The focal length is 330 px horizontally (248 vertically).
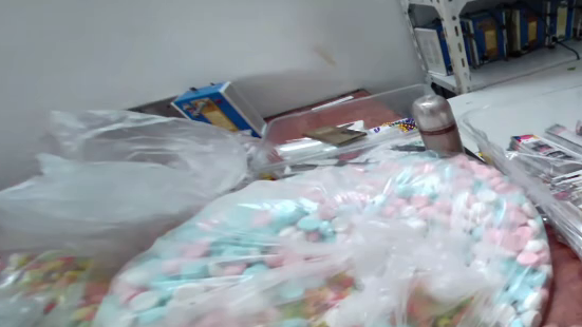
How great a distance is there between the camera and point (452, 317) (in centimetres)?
31.9

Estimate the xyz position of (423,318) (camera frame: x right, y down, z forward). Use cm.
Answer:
(12.4, 21.6, 31.7)

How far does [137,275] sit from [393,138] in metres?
0.517

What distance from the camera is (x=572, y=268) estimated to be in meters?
0.306

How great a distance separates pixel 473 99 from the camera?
31.98 inches

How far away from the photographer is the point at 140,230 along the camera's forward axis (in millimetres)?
596

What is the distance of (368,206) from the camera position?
0.449m

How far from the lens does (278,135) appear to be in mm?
959

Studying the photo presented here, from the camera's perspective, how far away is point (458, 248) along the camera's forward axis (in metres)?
0.350

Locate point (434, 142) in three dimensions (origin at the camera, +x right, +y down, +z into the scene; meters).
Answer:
(0.217, -0.050, 0.516)

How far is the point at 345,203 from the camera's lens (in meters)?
0.464

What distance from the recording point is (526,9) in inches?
34.68

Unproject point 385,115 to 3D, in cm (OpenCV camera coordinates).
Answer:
(23.6, -17.6, 91.0)
